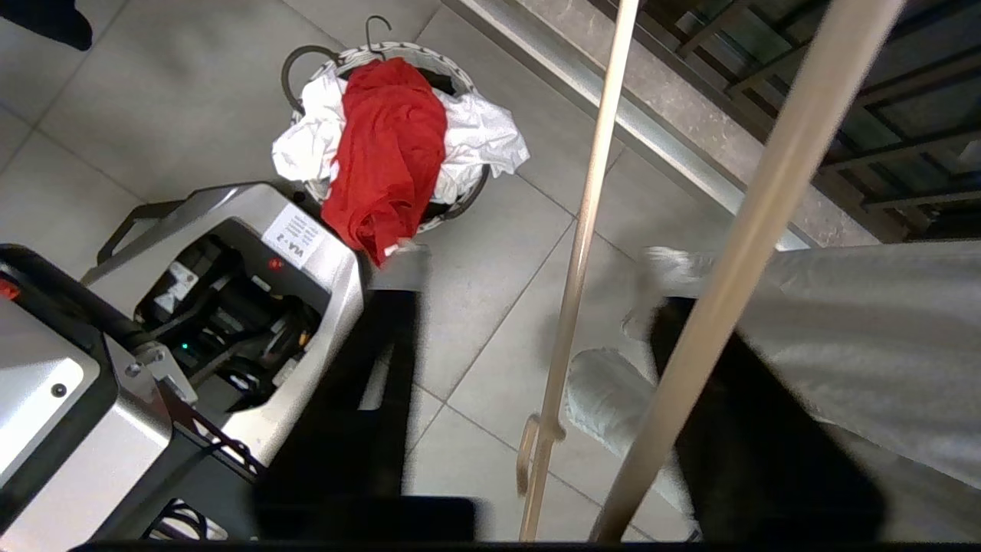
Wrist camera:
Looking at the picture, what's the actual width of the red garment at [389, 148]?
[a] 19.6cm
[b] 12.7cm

[a]

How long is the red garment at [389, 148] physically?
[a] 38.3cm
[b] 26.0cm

[a]

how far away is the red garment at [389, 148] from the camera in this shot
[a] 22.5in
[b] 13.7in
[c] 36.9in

[c]

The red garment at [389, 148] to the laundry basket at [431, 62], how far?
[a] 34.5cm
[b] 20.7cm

[b]

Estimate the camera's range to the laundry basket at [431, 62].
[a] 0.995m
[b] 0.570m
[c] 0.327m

[a]

